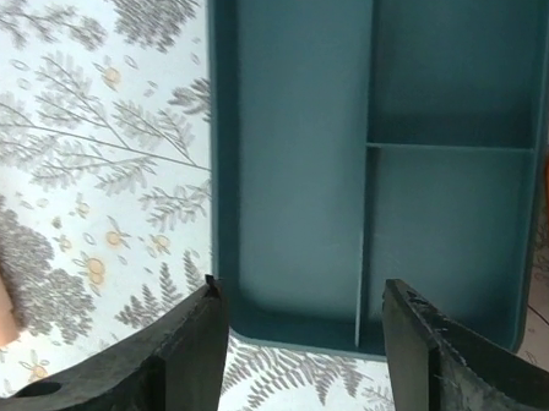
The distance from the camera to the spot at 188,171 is 308 mm.
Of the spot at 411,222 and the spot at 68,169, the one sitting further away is the spot at 68,169.
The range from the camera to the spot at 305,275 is 294 mm.
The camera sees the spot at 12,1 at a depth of 323 mm.
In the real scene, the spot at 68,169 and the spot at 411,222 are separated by 208 mm, point to point.
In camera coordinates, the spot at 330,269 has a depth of 289 mm.
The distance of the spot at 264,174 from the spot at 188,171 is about 46 mm.
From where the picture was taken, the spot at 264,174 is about 292 mm away.
